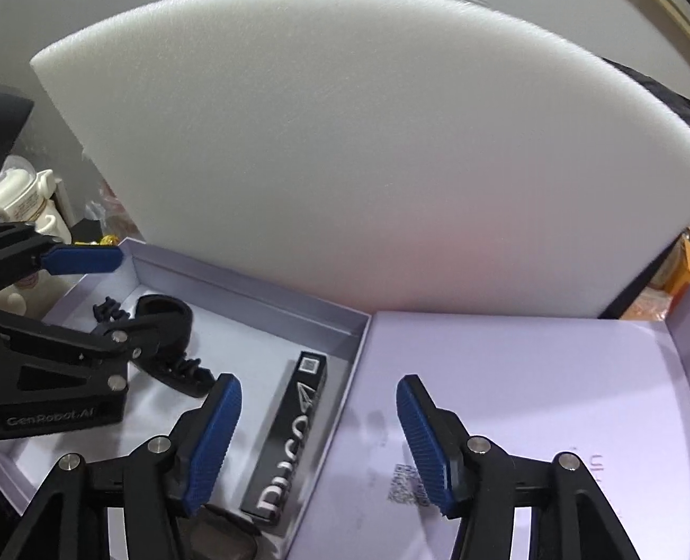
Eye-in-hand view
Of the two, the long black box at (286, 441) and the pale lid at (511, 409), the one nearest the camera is the pale lid.
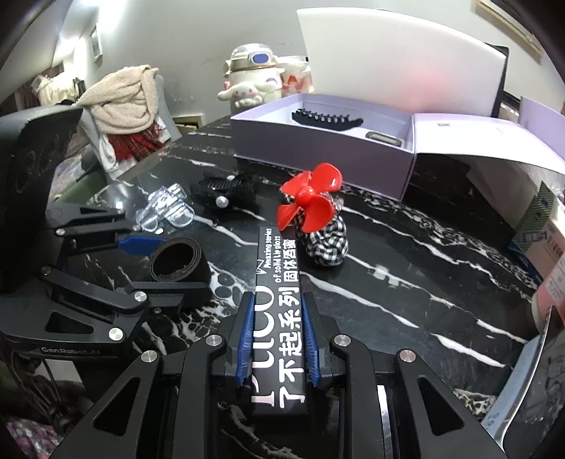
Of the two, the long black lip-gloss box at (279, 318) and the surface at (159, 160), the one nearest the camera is the long black lip-gloss box at (279, 318).
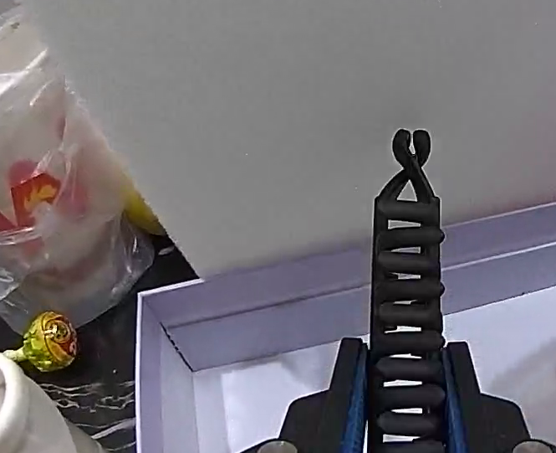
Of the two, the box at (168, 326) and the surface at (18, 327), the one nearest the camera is the box at (168, 326).
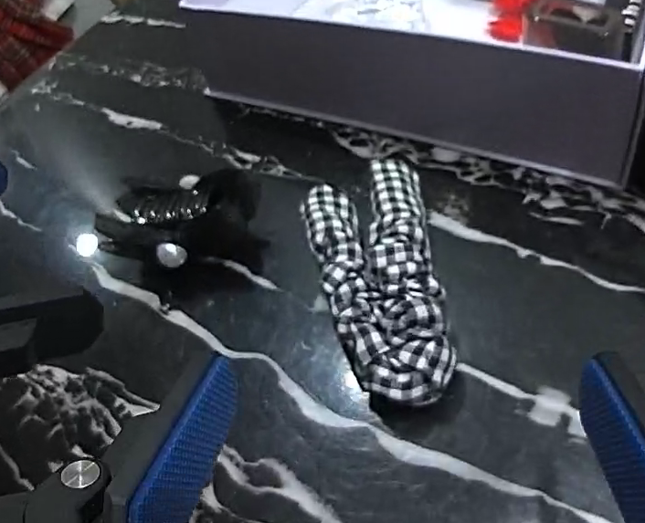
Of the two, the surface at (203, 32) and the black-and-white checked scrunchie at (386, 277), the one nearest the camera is the black-and-white checked scrunchie at (386, 277).
